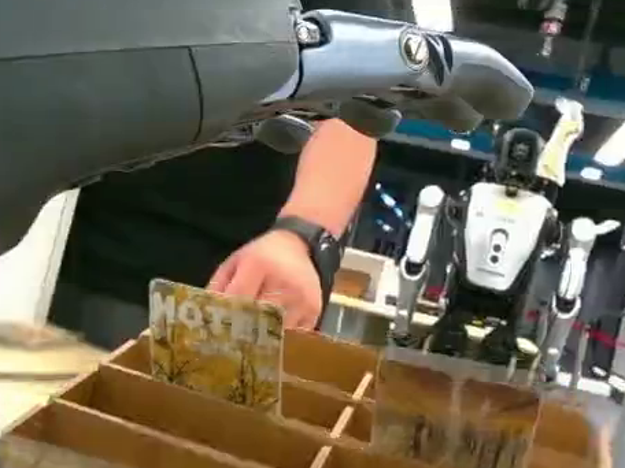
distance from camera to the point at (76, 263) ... 72.3 centimetres
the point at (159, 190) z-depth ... 69.5 centimetres
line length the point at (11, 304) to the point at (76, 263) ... 9.2 centimetres
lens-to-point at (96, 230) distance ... 71.6 centimetres
